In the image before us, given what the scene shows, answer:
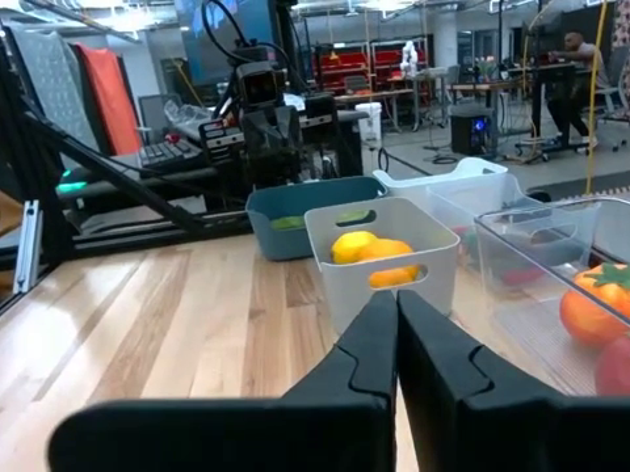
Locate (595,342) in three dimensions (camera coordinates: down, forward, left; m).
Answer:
(0.089, 0.334, -0.234)

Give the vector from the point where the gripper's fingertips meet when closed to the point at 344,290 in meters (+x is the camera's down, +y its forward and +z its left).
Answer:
(0.032, 0.291, -0.008)

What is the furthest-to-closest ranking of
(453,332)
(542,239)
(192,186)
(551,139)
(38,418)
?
(551,139)
(192,186)
(542,239)
(38,418)
(453,332)

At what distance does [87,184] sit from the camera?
1074 mm

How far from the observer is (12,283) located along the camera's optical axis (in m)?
0.80

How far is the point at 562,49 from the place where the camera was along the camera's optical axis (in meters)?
3.92

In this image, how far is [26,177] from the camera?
73.6cm

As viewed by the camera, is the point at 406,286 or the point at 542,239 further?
the point at 542,239

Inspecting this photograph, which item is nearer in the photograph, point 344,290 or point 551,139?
point 344,290

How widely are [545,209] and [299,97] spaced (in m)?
0.38

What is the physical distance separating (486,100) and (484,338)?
4571 mm

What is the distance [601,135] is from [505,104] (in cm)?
140.7

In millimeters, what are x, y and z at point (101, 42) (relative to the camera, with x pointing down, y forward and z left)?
(-1731, 3974, 1895)

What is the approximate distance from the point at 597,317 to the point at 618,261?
6.69 inches

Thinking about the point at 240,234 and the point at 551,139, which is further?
the point at 551,139

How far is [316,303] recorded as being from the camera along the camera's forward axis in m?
0.49

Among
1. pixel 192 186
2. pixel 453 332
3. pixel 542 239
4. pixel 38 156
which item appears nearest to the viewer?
pixel 453 332

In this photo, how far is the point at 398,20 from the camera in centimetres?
440.9

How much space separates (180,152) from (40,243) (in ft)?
1.85

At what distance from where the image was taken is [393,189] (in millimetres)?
625

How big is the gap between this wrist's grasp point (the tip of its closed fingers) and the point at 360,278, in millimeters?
286

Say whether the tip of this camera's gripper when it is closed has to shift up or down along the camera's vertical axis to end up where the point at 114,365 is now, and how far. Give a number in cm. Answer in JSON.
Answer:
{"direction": "down", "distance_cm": 10.9}

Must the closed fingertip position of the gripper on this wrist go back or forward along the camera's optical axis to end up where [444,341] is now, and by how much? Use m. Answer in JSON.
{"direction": "back", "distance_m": 0.034}

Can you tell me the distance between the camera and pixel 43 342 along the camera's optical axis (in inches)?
20.16

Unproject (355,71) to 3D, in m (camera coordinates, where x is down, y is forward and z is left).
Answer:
(-1.718, 4.430, -0.426)

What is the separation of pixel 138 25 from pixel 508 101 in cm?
367.5

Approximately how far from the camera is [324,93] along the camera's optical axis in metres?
0.61
